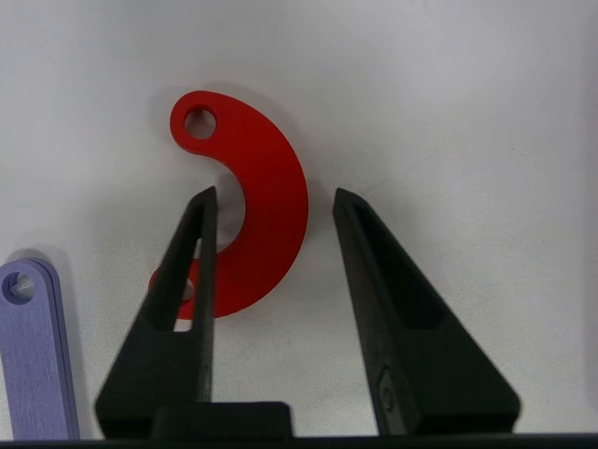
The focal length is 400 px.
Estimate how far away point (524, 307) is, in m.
0.128
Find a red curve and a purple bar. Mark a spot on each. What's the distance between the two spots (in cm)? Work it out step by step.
Red curve: pixel (256, 211), depth ≈ 12.2 cm
Purple bar: pixel (33, 356), depth ≈ 12.5 cm
Difference across the image ≈ 8.3 cm
Depth difference = 12.5 - 12.2 = 0.3 cm
Straight-line distance = sqrt(difference across the image^2 + depth difference^2) = sqrt(8.3^2 + 0.3^2) = 8.3 cm
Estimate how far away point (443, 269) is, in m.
0.128
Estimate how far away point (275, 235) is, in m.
0.122
